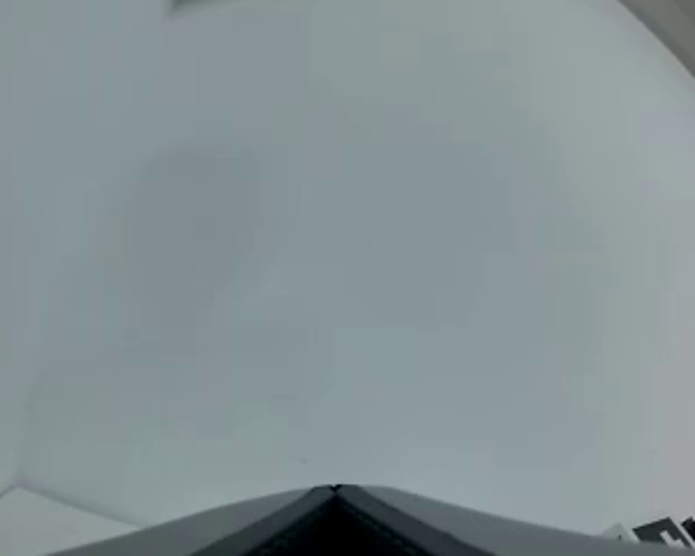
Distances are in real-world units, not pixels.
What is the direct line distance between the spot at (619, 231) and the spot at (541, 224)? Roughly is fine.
25 centimeters

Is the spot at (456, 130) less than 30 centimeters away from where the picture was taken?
nope

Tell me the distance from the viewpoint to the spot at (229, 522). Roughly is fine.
7 centimeters

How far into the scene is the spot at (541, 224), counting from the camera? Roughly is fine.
58 centimeters

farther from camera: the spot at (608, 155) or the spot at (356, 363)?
the spot at (608, 155)

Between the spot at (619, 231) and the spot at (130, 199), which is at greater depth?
the spot at (619, 231)

